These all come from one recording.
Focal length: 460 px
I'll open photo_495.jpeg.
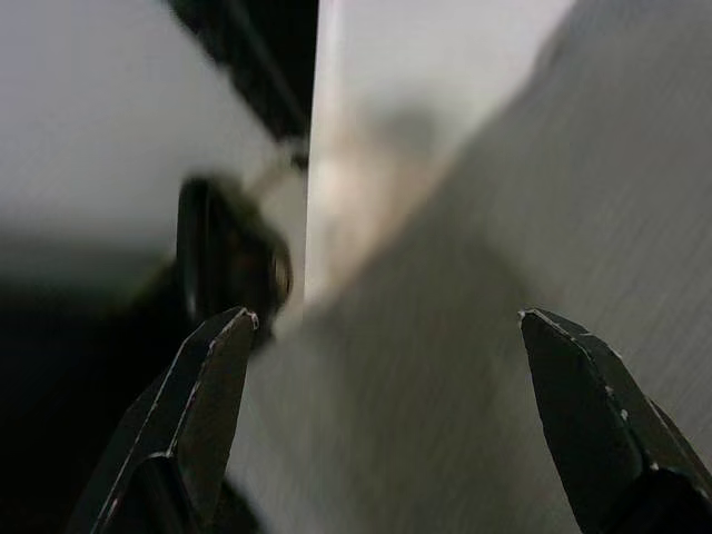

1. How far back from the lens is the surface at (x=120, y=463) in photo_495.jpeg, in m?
0.065
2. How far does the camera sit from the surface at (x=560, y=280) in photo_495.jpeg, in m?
0.134
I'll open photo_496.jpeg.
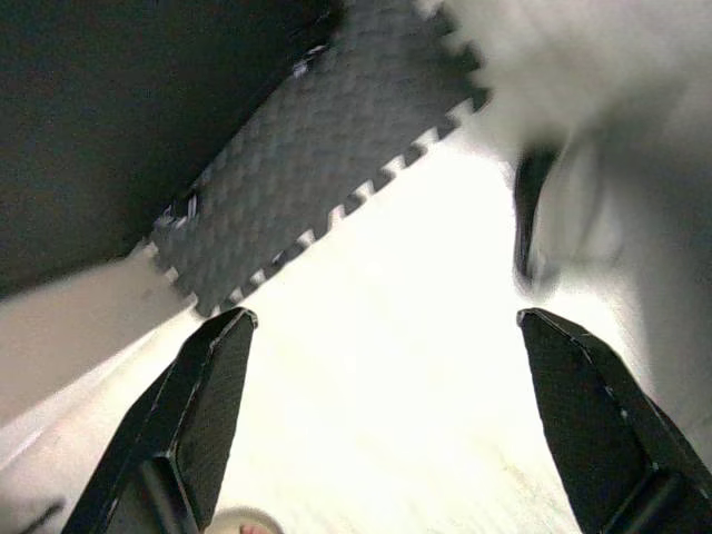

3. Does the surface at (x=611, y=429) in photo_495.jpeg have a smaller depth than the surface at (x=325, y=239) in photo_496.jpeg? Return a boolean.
True
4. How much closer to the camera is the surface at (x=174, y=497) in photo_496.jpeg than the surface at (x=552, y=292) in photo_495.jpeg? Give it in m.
0.064
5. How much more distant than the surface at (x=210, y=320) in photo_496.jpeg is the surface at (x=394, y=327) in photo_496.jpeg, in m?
0.568
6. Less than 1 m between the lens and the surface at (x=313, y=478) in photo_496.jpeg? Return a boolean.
True
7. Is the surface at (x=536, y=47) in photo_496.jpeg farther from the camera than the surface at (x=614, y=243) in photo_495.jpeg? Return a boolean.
True
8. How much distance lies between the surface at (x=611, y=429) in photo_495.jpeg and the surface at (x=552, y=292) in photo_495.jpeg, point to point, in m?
0.065
